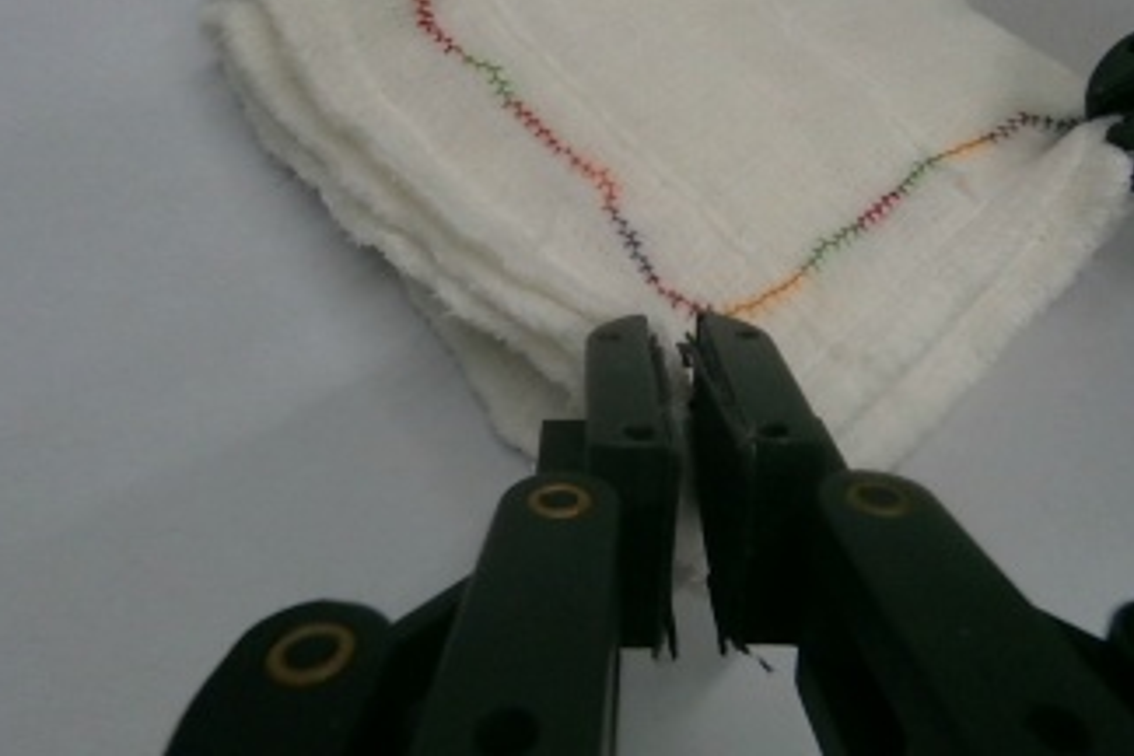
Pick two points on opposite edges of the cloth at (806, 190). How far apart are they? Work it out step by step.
Actual size ≈ 13.5 cm
Edge pixels: (320, 190), (1125, 190)
Size in pixels = 1125 - 320 = 805 px
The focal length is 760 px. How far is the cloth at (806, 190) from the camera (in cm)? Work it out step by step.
Depth = focal length × actual size / size in pixels = 760 × 13.5 / 805 = 12.7 cm
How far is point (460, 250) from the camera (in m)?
0.104
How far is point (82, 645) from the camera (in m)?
0.098
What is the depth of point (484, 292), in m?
0.102
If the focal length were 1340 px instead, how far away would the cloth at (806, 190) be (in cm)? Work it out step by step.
Depth = focal length × actual size / size in pixels = 1340 × 13.5 / 805 = 22.5 cm
